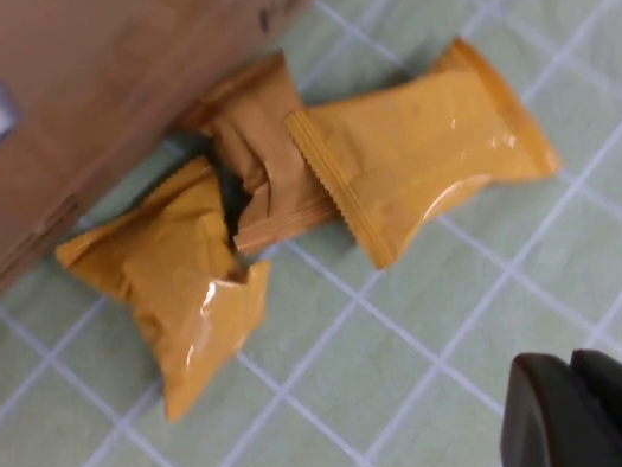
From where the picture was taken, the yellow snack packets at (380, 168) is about 295mm away.
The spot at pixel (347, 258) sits 305mm from the camera.
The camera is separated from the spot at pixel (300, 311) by 299mm.
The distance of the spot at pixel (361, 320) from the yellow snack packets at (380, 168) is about 63mm.
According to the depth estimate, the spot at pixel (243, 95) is 299mm from the camera.
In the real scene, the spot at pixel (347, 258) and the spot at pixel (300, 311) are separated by 30mm, point to point.
